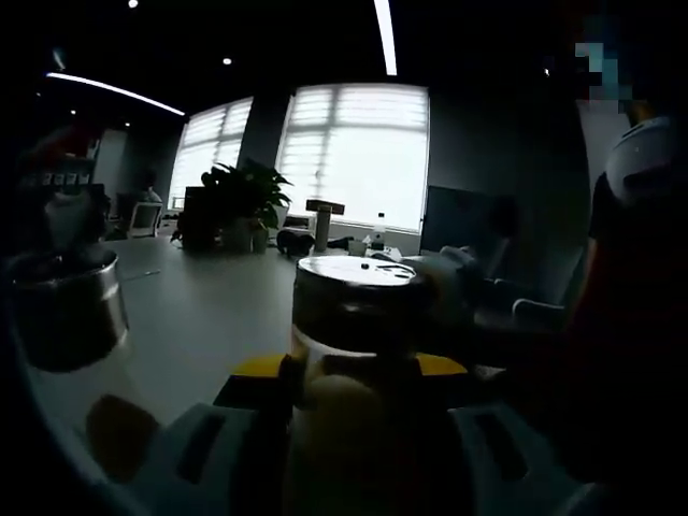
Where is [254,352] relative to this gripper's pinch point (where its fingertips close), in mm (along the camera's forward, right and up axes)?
(83, -100, -50)

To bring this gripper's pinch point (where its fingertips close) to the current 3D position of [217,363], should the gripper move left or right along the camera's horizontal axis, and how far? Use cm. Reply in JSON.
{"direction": "left", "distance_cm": 12.4}

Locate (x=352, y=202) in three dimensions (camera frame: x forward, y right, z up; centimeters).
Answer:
(240.7, 0.0, 58.2)

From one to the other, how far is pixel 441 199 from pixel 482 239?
0.55 meters

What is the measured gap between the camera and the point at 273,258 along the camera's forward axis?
2.435 ft

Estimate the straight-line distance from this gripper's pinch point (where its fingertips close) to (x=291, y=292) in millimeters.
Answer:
317

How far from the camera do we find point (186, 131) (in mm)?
2755

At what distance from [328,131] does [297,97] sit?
2.514 ft

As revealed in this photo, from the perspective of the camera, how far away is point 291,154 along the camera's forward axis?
246.7 centimetres

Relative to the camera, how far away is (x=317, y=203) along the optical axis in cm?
175.7

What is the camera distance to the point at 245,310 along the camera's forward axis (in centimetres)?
30.4

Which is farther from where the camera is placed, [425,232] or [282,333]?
[425,232]

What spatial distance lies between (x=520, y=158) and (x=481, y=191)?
2.386ft

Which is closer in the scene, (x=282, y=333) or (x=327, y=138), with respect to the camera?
(x=282, y=333)

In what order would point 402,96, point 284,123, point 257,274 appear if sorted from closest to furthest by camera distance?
1. point 257,274
2. point 402,96
3. point 284,123

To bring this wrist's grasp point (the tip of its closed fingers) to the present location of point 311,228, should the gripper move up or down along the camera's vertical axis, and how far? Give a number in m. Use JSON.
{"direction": "up", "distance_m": 0.284}

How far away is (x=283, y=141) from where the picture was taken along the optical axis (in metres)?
2.42

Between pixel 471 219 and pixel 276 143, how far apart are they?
7.641ft

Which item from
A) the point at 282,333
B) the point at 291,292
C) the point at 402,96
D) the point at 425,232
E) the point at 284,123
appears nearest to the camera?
the point at 282,333

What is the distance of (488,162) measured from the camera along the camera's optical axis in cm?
195.9

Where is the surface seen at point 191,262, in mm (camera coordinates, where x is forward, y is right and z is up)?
(501, -433, -17)

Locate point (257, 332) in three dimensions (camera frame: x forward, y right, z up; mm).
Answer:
(249, -115, -93)

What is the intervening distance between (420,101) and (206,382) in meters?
2.91

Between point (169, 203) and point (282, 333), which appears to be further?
point (169, 203)

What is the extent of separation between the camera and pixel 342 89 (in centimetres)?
226.9

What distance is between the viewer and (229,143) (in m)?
2.60

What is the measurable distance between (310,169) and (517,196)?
7.734 feet
